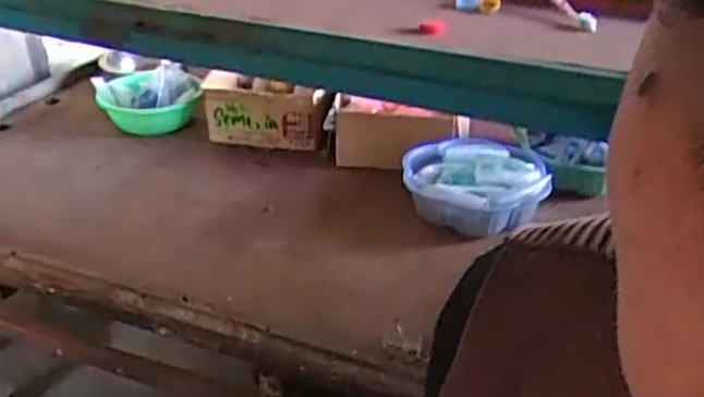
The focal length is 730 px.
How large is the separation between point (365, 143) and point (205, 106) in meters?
0.369

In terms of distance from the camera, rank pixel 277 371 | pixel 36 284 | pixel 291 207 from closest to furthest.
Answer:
pixel 277 371, pixel 36 284, pixel 291 207

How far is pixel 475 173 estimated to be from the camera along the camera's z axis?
1.314 m

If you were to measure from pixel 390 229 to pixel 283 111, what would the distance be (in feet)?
1.488

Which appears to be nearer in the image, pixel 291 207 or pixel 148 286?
pixel 148 286

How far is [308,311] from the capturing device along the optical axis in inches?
47.44

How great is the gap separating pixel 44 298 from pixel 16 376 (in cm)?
49.6

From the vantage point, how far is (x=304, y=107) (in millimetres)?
1611

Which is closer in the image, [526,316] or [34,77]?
[526,316]

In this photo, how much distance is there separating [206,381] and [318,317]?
0.733 feet

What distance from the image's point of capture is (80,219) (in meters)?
1.369

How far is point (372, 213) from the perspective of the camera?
4.459ft

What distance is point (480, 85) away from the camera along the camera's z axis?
0.797 metres

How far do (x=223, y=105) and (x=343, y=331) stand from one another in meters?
0.634

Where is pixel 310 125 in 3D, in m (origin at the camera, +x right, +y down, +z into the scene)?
(-0.094, -0.162, 1.619)

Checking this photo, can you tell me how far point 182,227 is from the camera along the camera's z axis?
1.460 meters

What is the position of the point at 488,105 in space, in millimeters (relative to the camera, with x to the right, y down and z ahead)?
(155, -105, 820)

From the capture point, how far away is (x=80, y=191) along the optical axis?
1.507m

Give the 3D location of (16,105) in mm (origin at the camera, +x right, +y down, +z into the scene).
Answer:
(-824, -229, 1784)

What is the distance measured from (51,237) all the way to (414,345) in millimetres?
709

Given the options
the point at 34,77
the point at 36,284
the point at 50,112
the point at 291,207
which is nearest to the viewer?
the point at 36,284

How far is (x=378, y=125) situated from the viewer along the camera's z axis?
1.543 m
